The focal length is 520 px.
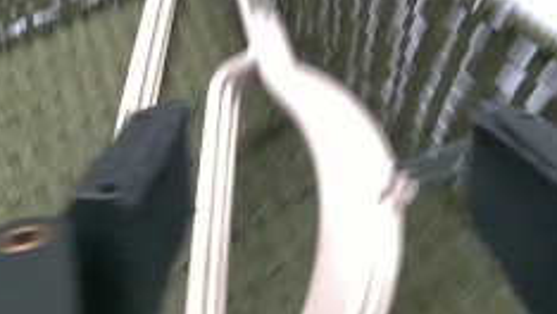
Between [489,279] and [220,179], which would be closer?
[489,279]

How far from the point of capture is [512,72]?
0.518ft

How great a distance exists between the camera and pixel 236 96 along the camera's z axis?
261mm

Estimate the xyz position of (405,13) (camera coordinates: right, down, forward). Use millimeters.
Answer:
(47, -54, 188)

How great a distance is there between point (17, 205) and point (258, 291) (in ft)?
0.40

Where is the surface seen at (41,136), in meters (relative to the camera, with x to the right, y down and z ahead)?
(-0.123, -0.011, 0.267)

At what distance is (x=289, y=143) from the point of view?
0.844 feet

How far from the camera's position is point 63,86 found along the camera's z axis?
0.28 m

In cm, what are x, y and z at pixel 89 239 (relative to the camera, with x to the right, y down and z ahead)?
(-2.6, 1.1, 7.3)

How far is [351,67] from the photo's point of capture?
0.25 metres

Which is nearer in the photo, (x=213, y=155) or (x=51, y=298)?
(x=51, y=298)

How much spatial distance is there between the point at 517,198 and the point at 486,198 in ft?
0.03

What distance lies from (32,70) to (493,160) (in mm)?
273

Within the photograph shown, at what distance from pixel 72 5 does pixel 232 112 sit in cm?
13.6

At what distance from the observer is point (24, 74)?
0.951ft

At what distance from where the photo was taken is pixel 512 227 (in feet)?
0.28

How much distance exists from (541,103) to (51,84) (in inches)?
9.66

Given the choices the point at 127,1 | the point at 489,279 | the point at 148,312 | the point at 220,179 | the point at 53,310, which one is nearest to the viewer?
the point at 53,310

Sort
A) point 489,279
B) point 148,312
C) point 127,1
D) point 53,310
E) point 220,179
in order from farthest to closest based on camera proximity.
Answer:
point 127,1 → point 220,179 → point 489,279 → point 148,312 → point 53,310

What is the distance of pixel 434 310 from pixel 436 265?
0.02 meters

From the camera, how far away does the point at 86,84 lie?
284 millimetres

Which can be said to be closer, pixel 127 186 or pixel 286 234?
pixel 127 186

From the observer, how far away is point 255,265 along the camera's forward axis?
228 millimetres
